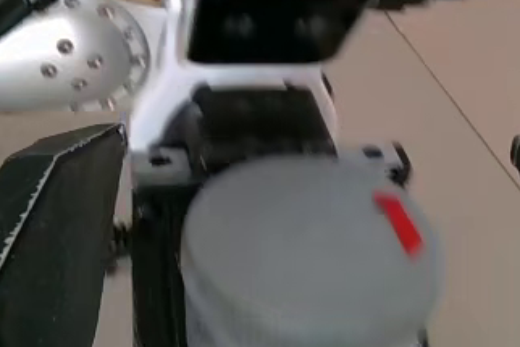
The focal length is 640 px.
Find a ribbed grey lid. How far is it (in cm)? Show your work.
Location: (310, 255)
Opposite edges: (181, 260), (438, 260)
Apparent size = 438 − 181 = 257 px
Real size ≈ 4.3 cm
Distance = focal length × real size ÷ apparent size = 640 × 4.3 ÷ 257 = 10.7 cm
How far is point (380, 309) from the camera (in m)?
0.101
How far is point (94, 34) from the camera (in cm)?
22.7
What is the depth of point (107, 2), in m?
0.227
